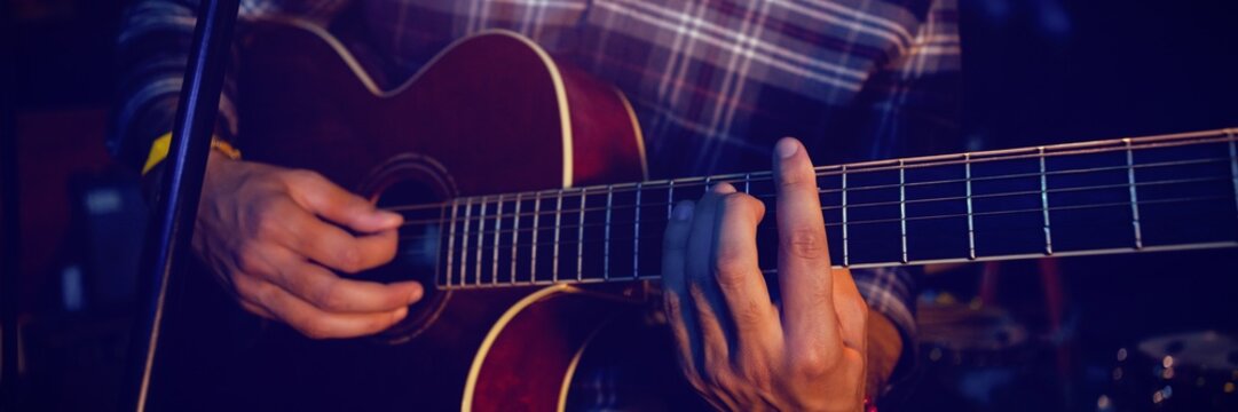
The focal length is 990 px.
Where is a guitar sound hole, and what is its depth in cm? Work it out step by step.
Pixel: (411, 245)
Opposite edges: (411, 338), (415, 164)
Apparent span = √((415 - 411)² + (338 - 164)²) = 174 px
True span ≈ 10.3 cm
Distance = focal length × true span / apparent span = 990 × 10.3 / 174 = 58.6 cm
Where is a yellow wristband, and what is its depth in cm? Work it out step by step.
Pixel: (167, 143)
Opposite edges: (147, 156), (235, 148)
Apparent span = √((235 - 147)² + (156 - 148)²) = 88 px
True span ≈ 5.9 cm
Distance = focal length × true span / apparent span = 990 × 5.9 / 88 = 66.4 cm
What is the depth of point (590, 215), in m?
0.524
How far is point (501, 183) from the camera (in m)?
0.558
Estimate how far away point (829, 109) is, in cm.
60.9
